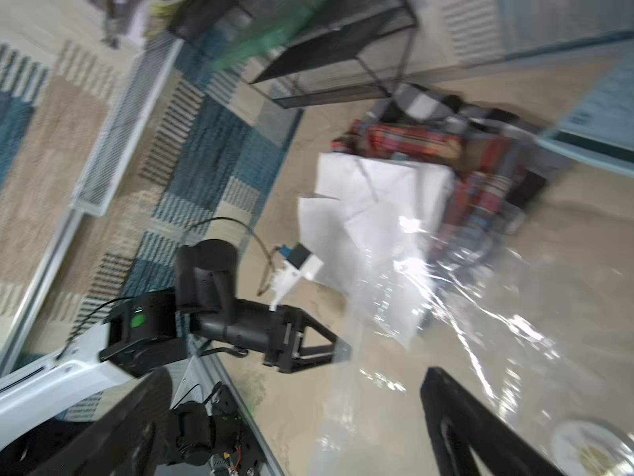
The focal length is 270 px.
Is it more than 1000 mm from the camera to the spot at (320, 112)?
No
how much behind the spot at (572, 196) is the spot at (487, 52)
Relative to the spot at (572, 196), the spot at (487, 52) is further back by 125 mm.
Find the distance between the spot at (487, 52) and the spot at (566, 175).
The distance of the spot at (487, 52) from the spot at (566, 175) is about 242 mm.
